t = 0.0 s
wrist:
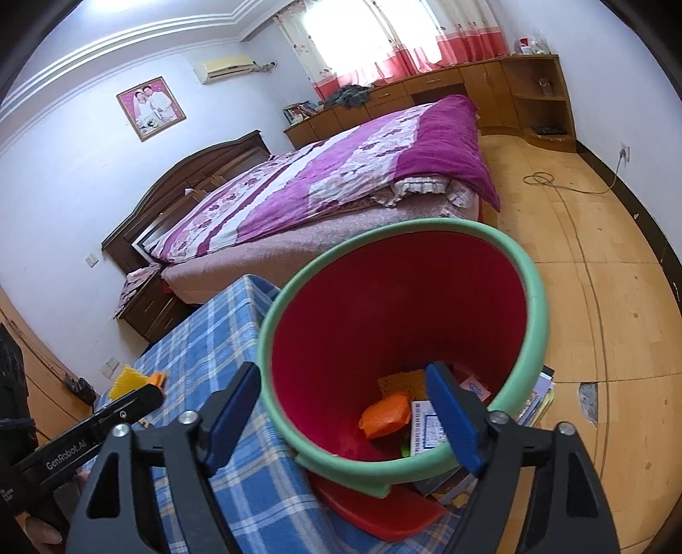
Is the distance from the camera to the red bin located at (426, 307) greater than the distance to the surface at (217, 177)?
No
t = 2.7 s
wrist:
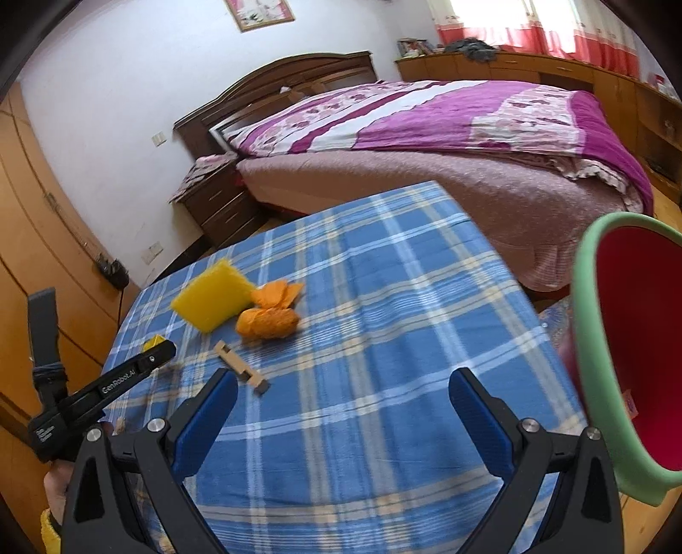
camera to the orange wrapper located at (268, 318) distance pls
0.201m
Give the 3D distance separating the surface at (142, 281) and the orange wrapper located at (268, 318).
1.979m
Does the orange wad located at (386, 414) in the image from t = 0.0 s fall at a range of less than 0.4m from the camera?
Yes
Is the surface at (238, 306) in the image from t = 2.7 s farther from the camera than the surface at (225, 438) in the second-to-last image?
Yes
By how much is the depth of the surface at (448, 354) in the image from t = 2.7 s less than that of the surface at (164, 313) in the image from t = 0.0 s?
1.388m
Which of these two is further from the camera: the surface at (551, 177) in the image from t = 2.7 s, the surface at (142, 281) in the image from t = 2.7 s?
The surface at (142, 281) in the image from t = 2.7 s
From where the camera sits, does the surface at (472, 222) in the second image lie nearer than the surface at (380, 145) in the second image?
Yes
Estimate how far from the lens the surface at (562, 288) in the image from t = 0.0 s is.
0.679m
